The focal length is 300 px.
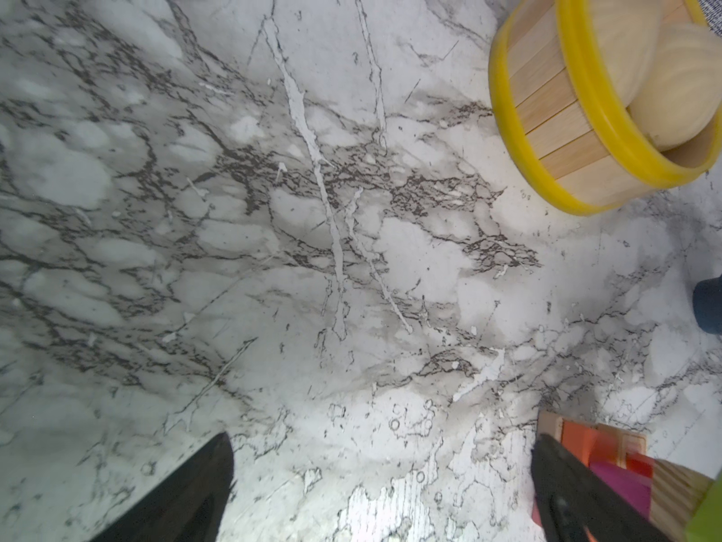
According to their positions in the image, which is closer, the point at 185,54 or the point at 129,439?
the point at 129,439

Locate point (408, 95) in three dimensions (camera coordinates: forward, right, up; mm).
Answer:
(187, 30, 101)

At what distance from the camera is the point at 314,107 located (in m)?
0.164

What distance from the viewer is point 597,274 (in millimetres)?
231

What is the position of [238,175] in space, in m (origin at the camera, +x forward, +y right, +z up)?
(0.146, -0.057, 0.041)

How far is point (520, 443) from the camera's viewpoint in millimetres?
183

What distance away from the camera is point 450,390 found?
0.560ft

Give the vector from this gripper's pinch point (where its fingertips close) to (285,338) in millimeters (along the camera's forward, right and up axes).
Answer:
(51, -40, 23)

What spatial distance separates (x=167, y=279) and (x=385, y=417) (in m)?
0.117

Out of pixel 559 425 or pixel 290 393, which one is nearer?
pixel 290 393

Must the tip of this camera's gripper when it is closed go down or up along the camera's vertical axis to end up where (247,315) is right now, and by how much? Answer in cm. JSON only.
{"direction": "up", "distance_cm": 3.4}

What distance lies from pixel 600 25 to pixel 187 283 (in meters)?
0.246

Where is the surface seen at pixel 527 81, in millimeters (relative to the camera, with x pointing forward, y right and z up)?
(186, 105, 111)

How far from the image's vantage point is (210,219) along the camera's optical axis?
140 millimetres

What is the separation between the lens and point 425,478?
15.9cm

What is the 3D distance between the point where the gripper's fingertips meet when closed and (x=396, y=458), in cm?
7.4

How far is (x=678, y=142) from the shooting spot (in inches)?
7.92

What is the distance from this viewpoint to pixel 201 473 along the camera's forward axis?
7.9cm

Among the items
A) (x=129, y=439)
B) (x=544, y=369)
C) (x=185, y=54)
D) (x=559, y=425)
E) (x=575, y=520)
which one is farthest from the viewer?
(x=544, y=369)

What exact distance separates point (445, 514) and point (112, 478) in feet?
0.505

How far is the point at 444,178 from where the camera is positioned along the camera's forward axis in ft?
0.620

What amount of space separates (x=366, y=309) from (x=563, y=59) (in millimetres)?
169

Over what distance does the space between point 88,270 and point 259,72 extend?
0.367ft

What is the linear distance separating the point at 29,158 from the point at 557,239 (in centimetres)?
28.8

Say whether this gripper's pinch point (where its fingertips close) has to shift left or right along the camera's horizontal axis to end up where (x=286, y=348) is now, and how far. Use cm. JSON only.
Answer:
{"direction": "left", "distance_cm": 4.0}

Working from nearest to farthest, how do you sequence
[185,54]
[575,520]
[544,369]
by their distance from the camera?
1. [575,520]
2. [185,54]
3. [544,369]

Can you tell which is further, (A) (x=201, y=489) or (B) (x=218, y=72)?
(B) (x=218, y=72)
